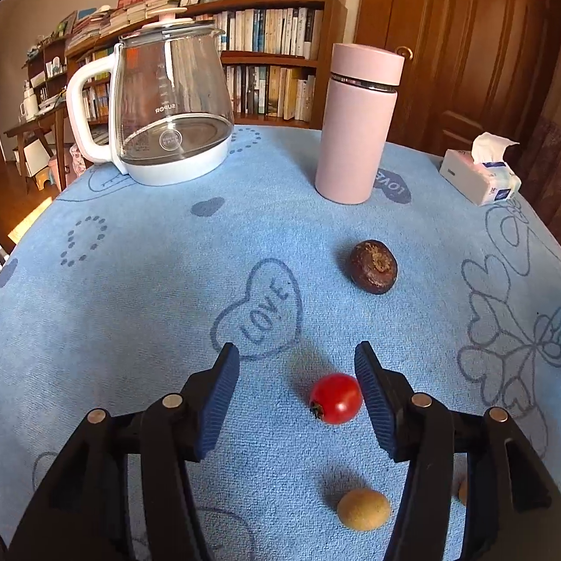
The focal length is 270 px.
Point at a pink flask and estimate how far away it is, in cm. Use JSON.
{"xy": [361, 93], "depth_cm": 18.6}
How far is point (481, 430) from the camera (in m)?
0.061
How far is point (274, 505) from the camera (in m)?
0.106
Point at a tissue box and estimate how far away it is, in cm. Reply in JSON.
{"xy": [487, 183], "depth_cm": 29.0}
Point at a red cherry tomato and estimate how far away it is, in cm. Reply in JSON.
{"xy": [335, 398], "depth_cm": 12.8}
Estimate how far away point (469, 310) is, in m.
0.200
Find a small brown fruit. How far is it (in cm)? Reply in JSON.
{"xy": [371, 263], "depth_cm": 19.5}
